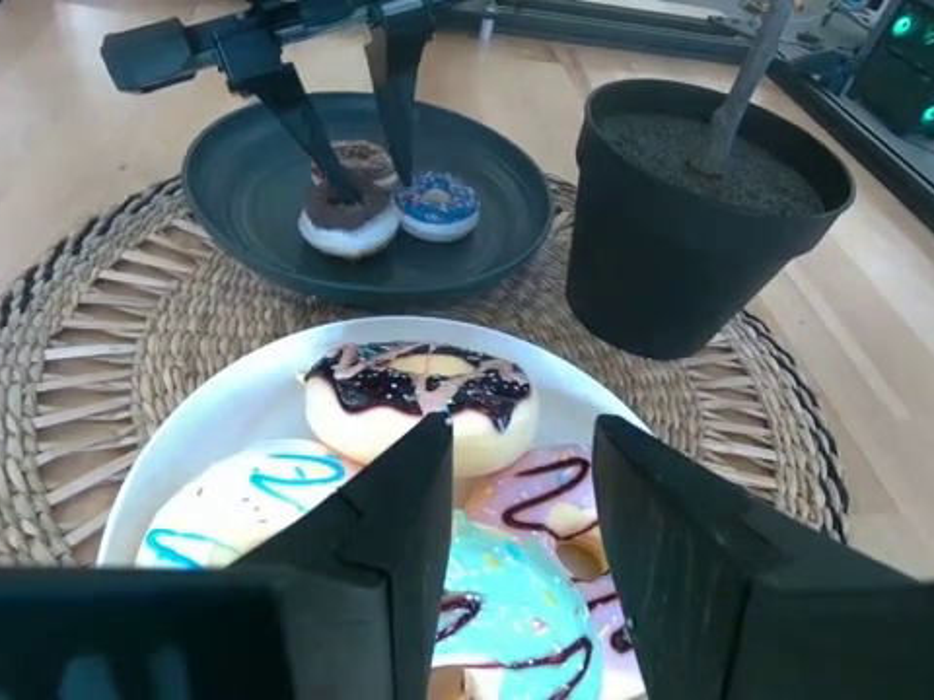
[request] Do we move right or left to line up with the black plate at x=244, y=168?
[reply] Looks like left.
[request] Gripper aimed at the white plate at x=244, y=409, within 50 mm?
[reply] Nope.
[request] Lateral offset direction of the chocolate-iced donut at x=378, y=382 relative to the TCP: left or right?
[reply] Looks like left.
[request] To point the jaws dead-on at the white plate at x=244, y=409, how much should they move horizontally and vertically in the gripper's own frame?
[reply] To center the white plate at x=244, y=409 on the tool axis, the gripper moves 94 mm left and 50 mm down.
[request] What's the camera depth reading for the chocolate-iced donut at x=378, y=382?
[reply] 197 mm from the camera.
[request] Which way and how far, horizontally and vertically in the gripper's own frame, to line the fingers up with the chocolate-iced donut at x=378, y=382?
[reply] The gripper should go 38 mm left and 23 mm down.
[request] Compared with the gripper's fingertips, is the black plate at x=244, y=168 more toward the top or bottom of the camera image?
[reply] The black plate at x=244, y=168 is closer to the top edge than the gripper's fingertips.
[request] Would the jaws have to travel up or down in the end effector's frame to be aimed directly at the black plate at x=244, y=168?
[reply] In gripper coordinates, pointing straight at the black plate at x=244, y=168 requires the gripper to move up.
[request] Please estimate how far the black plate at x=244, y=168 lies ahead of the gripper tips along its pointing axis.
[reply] Around 261 mm forward.
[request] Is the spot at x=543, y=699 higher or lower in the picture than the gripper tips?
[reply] In the picture, the spot at x=543, y=699 appears lower than the gripper tips.
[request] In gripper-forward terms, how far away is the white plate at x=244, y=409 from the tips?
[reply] Around 119 mm forward.
